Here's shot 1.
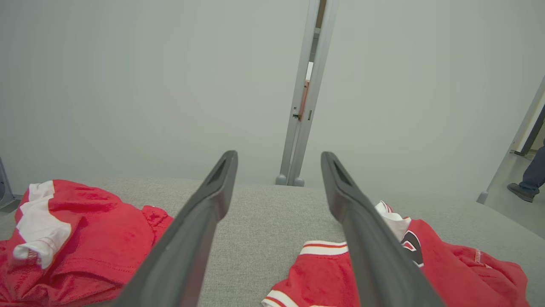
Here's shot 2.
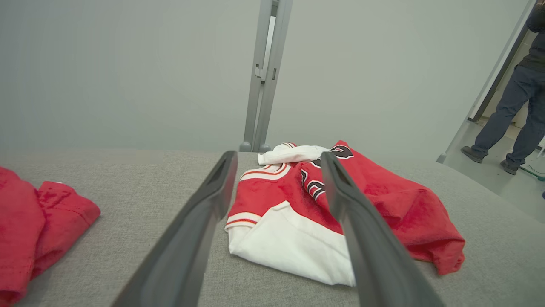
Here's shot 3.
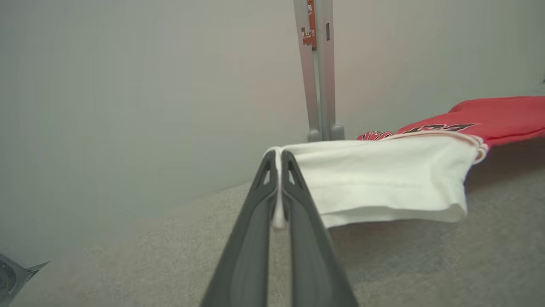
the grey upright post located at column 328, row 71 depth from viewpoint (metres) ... 0.51
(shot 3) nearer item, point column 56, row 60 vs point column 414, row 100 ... point column 56, row 60
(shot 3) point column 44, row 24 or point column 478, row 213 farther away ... point column 44, row 24
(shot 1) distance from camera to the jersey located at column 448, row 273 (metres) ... 0.25
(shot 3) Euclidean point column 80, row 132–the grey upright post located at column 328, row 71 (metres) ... 0.60
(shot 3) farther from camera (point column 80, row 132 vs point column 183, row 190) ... point column 183, row 190
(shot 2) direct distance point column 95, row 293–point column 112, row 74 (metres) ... 0.57
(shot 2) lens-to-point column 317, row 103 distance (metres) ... 0.72
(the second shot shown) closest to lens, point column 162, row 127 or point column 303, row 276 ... point column 303, row 276
